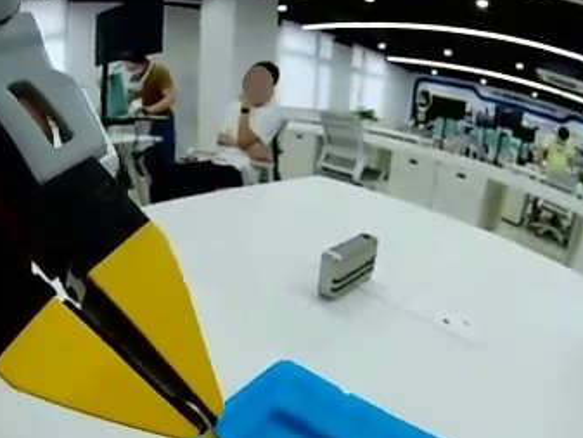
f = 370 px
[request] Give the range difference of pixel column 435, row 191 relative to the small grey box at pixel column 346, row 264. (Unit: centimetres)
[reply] 194.0 centimetres
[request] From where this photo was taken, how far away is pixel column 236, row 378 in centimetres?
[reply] 33.2 centimetres
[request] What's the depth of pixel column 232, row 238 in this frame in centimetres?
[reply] 67.2 centimetres
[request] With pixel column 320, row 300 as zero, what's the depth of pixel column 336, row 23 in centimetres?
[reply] 418.1 centimetres
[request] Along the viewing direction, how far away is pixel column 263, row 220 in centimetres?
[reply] 77.4 centimetres
